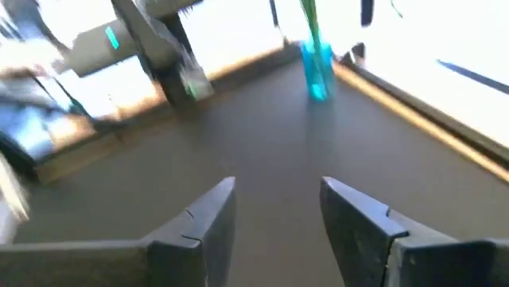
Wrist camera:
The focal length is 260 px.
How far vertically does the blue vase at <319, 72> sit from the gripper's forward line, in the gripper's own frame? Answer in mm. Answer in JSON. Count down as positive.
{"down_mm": -7}
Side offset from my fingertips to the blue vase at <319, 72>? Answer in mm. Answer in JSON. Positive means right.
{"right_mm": 104}
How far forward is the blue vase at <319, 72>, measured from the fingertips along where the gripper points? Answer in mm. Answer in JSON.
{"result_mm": 427}
